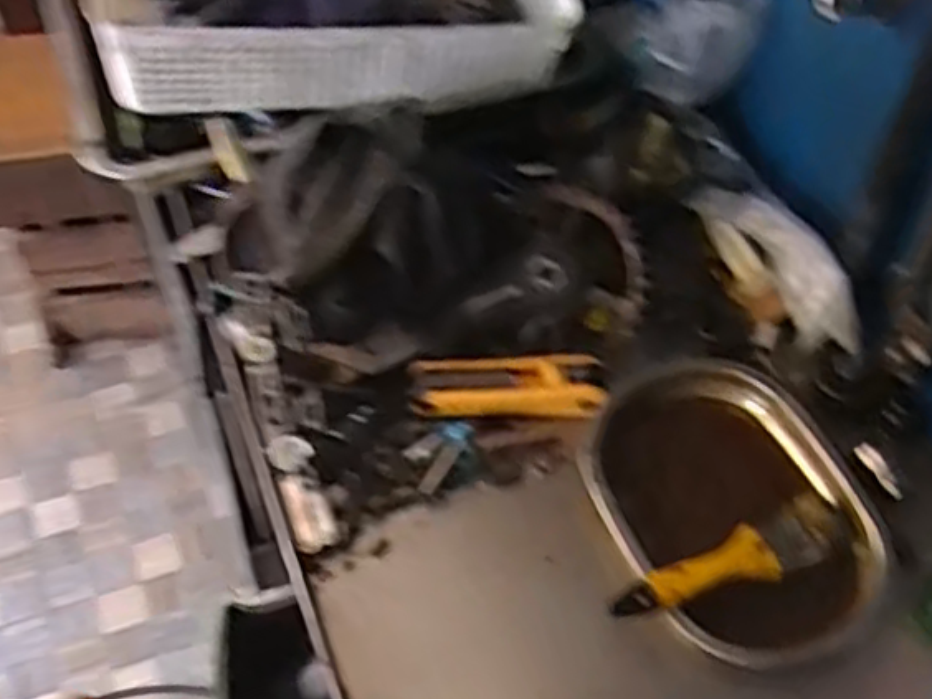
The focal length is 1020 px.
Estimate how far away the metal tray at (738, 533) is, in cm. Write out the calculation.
Edges: (599, 516), (882, 516)
Physical size across the view ≈ 18.3 cm
Size in pixels = 882 - 599 = 283 px
Distance = focal length × physical size / size in pixels = 1020 × 18.3 / 283 = 66.0 cm
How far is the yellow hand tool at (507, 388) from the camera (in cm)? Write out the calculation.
Edges: (412, 388), (605, 388)
Physical size across the view ≈ 13.2 cm
Size in pixels = 605 - 412 = 193 px
Distance = focal length × physical size / size in pixels = 1020 × 13.2 / 193 = 69.8 cm
